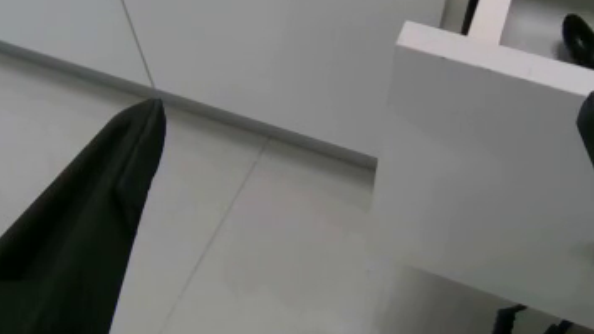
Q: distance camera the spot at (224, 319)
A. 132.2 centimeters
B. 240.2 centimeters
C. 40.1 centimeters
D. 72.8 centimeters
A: D.
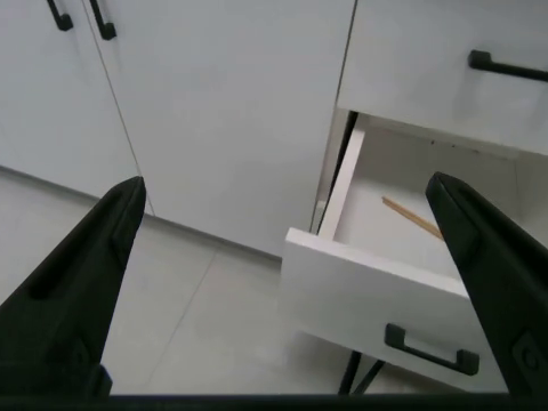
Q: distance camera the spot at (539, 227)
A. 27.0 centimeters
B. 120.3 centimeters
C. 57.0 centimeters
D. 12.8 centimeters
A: C.
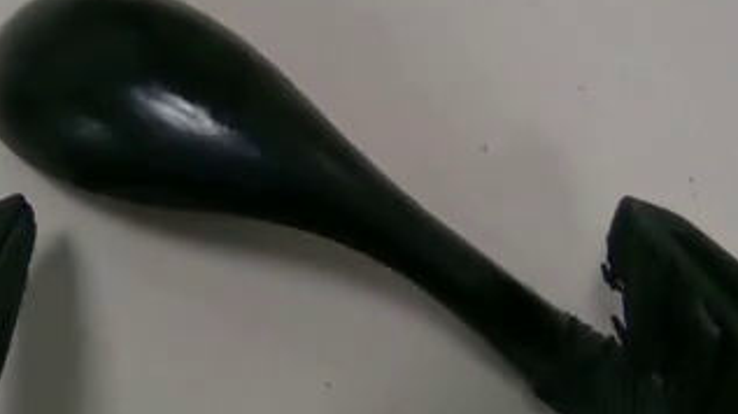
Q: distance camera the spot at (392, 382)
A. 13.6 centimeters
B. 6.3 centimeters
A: A.
